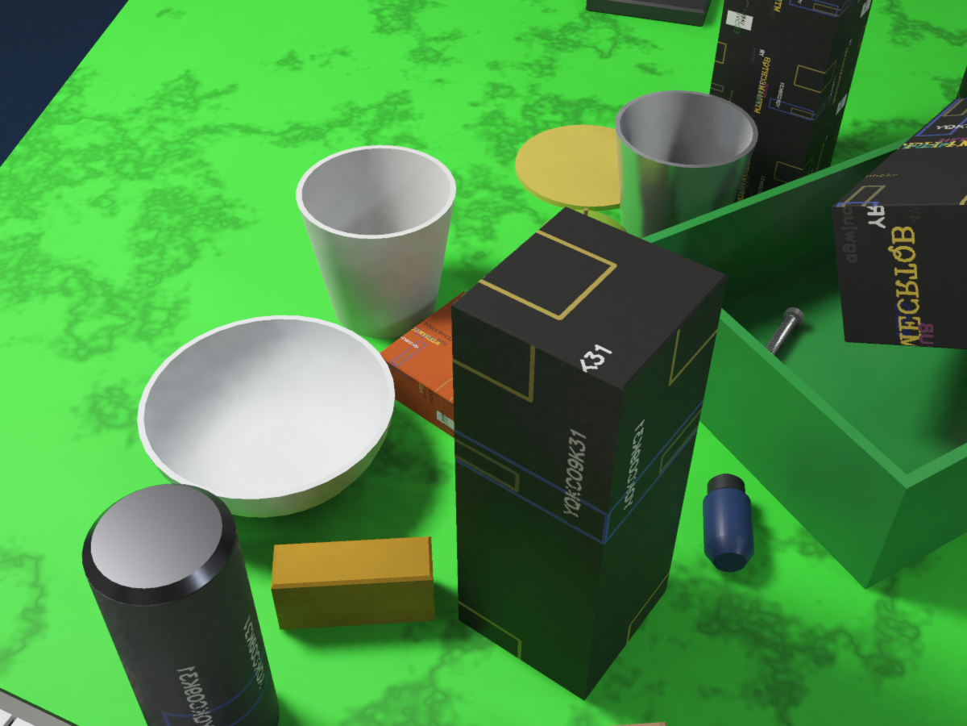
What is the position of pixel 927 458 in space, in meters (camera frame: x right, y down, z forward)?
(0.234, 0.050, 0.594)

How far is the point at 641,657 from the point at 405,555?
117 mm

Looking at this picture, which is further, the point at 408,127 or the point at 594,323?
the point at 408,127

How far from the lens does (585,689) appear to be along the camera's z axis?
19.23 inches

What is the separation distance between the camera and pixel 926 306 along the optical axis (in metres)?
0.535

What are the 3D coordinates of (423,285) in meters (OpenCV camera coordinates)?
(-0.034, -0.044, 0.643)

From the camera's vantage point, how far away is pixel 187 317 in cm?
67.8

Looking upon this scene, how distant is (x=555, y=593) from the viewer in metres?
0.458

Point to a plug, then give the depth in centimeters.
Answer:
[728, 523], 53.7 centimeters

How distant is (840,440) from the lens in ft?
1.688

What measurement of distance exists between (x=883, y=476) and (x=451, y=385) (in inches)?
8.69

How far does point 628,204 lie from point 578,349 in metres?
0.329

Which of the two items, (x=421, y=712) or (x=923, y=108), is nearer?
(x=421, y=712)

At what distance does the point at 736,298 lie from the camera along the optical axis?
0.685 metres

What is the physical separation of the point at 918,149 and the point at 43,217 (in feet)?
1.785

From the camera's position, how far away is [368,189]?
672mm

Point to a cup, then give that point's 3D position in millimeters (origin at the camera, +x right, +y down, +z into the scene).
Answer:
(374, 203), at (-66, -96, 678)

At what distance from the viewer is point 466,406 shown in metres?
0.420

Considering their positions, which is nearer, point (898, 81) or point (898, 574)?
point (898, 574)
